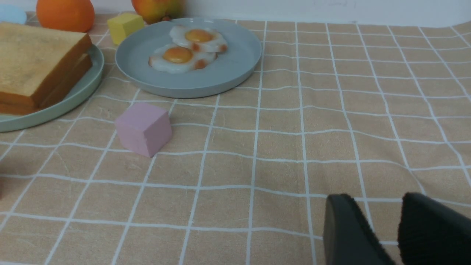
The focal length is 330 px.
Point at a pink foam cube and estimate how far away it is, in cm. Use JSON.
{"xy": [144, 129], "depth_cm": 29.6}
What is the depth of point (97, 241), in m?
0.253
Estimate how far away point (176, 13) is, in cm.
51.2
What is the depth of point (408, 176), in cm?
30.1
